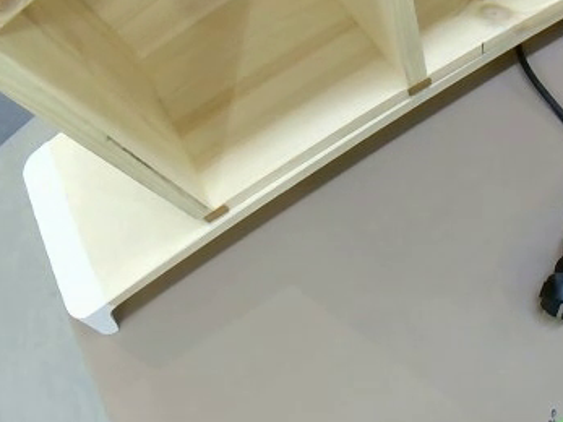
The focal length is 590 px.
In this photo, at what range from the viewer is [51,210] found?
54.1cm

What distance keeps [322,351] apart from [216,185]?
16.1 cm

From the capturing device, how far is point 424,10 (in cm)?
46.5

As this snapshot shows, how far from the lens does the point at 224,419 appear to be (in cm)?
48.5

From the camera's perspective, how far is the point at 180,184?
418mm

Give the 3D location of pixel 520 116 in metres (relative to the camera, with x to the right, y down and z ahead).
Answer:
(0.207, -0.087, 0.483)

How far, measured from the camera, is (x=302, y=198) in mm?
522

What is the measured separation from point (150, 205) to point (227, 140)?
0.301ft

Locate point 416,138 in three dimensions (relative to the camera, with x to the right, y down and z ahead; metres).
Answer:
(0.117, -0.065, 0.506)

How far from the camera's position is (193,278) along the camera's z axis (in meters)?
0.533

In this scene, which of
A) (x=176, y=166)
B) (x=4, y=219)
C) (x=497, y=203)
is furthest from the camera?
(x=4, y=219)

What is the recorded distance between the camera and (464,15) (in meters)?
0.452

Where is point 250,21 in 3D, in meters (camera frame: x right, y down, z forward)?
(-0.029, -0.171, 0.513)

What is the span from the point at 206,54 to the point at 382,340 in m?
0.292

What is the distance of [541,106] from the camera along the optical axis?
48.0 centimetres

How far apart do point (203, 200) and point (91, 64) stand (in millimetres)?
138

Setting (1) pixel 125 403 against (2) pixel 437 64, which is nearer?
(2) pixel 437 64

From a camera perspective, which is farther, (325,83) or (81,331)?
(81,331)

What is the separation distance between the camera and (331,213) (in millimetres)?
510

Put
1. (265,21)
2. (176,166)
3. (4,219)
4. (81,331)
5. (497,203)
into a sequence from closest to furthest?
(176,166) < (497,203) < (265,21) < (81,331) < (4,219)

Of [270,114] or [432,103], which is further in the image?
[432,103]

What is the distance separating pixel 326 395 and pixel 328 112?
229mm

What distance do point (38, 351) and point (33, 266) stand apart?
252 mm
